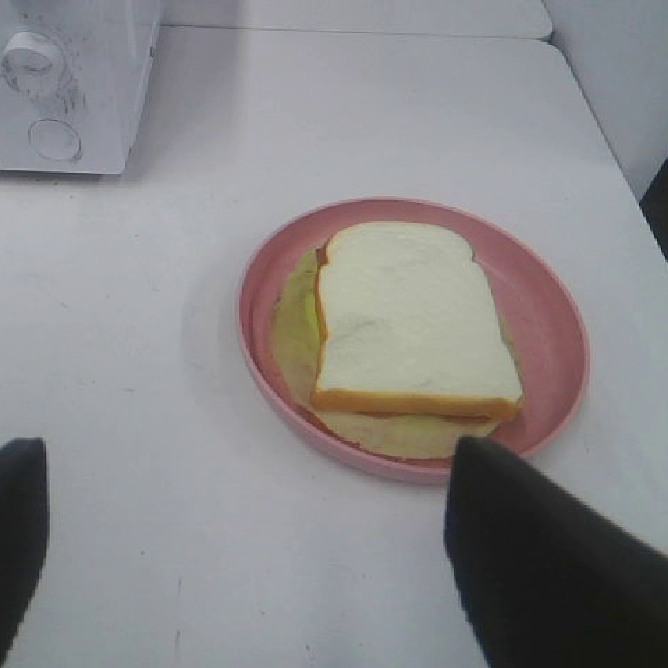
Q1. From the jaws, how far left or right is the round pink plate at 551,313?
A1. Maybe 19.8 cm to the right.

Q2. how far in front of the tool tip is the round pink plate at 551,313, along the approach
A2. Roughly 30.9 cm.

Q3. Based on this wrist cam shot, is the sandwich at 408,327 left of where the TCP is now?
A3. no

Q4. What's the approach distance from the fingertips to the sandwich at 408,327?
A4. About 25.9 cm, forward only.

